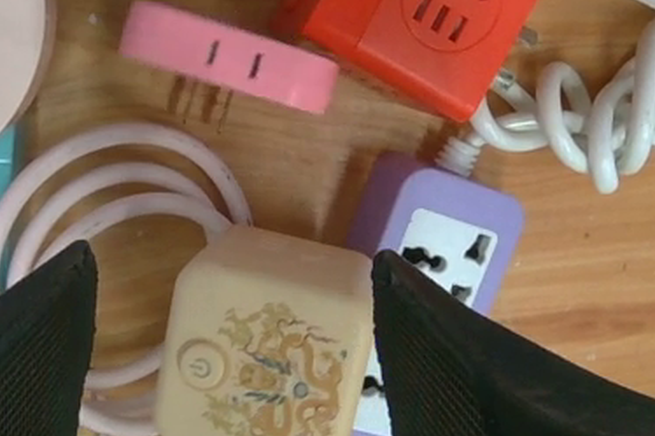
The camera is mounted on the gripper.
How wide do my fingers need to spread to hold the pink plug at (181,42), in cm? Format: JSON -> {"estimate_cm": 1.8}
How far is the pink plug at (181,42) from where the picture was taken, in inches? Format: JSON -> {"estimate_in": 9.1}
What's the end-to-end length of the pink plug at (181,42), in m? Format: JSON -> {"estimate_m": 0.068}
